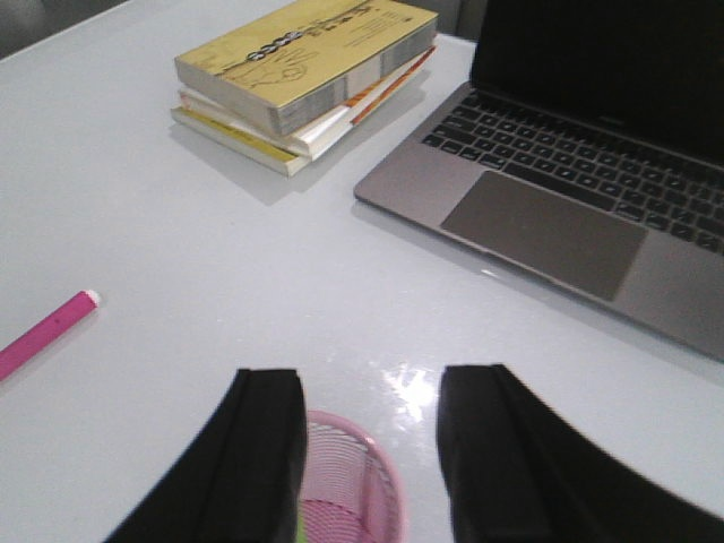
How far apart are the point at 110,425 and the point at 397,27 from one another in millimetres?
421

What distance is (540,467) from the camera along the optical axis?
0.265 feet

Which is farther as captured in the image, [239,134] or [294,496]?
[239,134]

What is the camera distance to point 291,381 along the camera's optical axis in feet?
0.346

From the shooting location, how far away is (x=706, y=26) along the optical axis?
444 millimetres

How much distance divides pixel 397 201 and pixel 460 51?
0.280 metres

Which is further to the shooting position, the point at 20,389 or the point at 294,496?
the point at 20,389

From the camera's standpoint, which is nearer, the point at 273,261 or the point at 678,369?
the point at 678,369

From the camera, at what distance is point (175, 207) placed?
47.4 cm

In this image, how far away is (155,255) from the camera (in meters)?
0.437

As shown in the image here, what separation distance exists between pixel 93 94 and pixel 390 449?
49.3 centimetres

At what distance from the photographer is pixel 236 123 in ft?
1.683

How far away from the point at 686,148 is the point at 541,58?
15.2 centimetres

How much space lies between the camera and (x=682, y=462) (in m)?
0.321

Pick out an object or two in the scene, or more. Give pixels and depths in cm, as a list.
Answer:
- pink holder (362, 482): 26.5 cm

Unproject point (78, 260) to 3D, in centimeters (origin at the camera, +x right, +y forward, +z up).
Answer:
(-21.7, 43.4, -0.2)

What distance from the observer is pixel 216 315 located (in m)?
0.396

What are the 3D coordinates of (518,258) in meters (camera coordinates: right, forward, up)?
(0.119, 0.414, 0.000)
